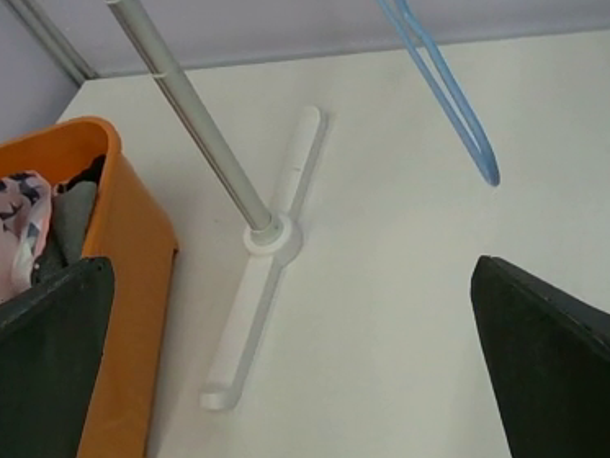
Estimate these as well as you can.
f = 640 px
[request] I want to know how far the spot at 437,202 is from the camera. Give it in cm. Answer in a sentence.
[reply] The spot at 437,202 is at a depth of 63.9 cm.
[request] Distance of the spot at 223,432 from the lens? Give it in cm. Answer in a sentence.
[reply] The spot at 223,432 appears at a camera distance of 57.7 cm.
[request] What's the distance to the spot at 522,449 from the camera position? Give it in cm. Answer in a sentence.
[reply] The spot at 522,449 sits 12.3 cm from the camera.
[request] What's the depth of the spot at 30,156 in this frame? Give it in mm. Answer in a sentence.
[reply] The estimated depth of the spot at 30,156 from the camera is 704 mm.
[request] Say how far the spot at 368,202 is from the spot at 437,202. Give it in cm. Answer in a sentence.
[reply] The distance of the spot at 368,202 from the spot at 437,202 is about 7.3 cm.
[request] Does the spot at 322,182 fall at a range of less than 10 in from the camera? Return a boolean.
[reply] false
